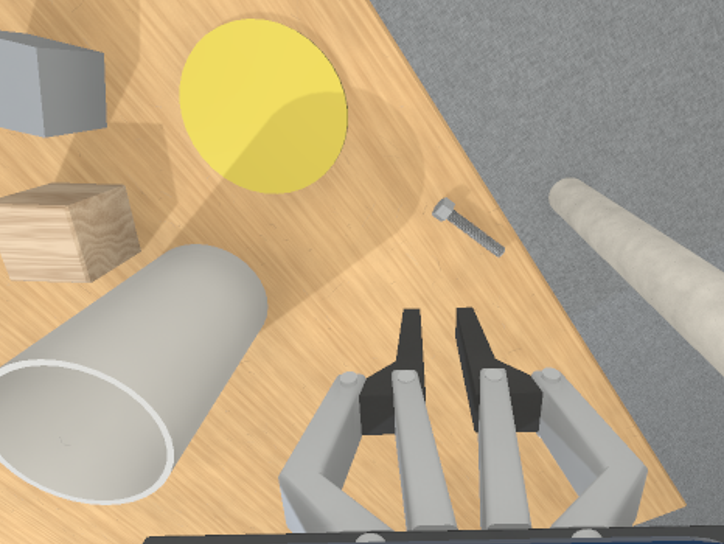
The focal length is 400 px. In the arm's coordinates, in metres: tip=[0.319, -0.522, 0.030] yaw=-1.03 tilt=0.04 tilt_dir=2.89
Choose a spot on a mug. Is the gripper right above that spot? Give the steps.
Mug: at (143, 352)
Spot straight below the gripper: (429, 218)
Error right in the picture ~ -0.128 m
Error up in the picture ~ -0.027 m
Picture right, in the arm's axes = (cos(yaw), sin(yaw)) = (cos(-1.03), sin(-1.03)) = (0.515, -0.857)
Picture up, in the arm's axes = (-sin(yaw), cos(yaw)) = (0.857, 0.515)
Move = error right * picture right + error up * picture up = -0.128 * (0.515, -0.857) + (-0.027) * (0.857, 0.515) = (-0.089, 0.096) m
Target = tip + move = (0.319, -0.522) + (-0.089, 0.096) = (0.230, -0.426) m
Length of the move = sqrt((-0.089)**2 + 0.096**2) = 0.131 m
Lined up (within 0.02 m)? 0.131 >= 0.02, so no
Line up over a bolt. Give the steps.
Bolt: at (466, 226)
Spot straight below the gripper: (429, 218)
Error right in the picture ~ 0.022 m
Error up in the picture ~ -0.002 m
Picture right, in the arm's axes = (cos(yaw), sin(yaw)) = (cos(-1.03), sin(-1.03)) = (0.515, -0.857)
Picture up, in the arm's axes = (-sin(yaw), cos(yaw)) = (0.857, 0.515)
Move = error right * picture right + error up * picture up = 0.022 * (0.515, -0.857) + (-0.002) * (0.857, 0.515) = (0.010, -0.020) m
Target = tip + move = (0.319, -0.522) + (0.010, -0.020) = (0.329, -0.542) m
Length of the move = sqrt(0.010**2 + (-0.020)**2) = 0.022 m
Lined up already (within 0.02 m)? 0.022 >= 0.02, so no
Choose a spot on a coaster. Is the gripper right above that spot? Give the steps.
Coaster: at (263, 106)
Spot straight below the gripper: (429, 218)
Error right in the picture ~ -0.095 m
Error up in the picture ~ 0.070 m
Picture right, in the arm's axes = (cos(yaw), sin(yaw)) = (cos(-1.03), sin(-1.03)) = (0.515, -0.857)
Picture up, in the arm's axes = (-sin(yaw), cos(yaw)) = (0.857, 0.515)
Move = error right * picture right + error up * picture up = -0.095 * (0.515, -0.857) + 0.070 * (0.857, 0.515) = (0.011, 0.117) m
Target = tip + move = (0.319, -0.522) + (0.011, 0.117) = (0.330, -0.405) m
Length of the move = sqrt(0.011**2 + 0.117**2) = 0.118 m
Lined up (within 0.02 m)? 0.118 >= 0.02, so no
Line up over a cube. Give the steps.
Cube: at (64, 232)
Spot straight below the gripper: (429, 218)
Error right in the picture ~ -0.195 m
Error up in the picture ~ 0.010 m (measured in the arm's xy plane; from this camera angle, the point appears below the landing spot)
Picture right, in the arm's axes = (cos(yaw), sin(yaw)) = (cos(-1.03), sin(-1.03)) = (0.515, -0.857)
Picture up, in the arm's axes = (-sin(yaw), cos(yaw)) = (0.857, 0.515)
Move = error right * picture right + error up * picture up = -0.195 * (0.515, -0.857) + 0.010 * (0.857, 0.515) = (-0.092, 0.172) m
Target = tip + move = (0.319, -0.522) + (-0.092, 0.172) = (0.227, -0.350) m
Length of the move = sqrt((-0.092)**2 + 0.172**2) = 0.195 m
Lined up already (within 0.02 m)? 0.195 >= 0.02, so no
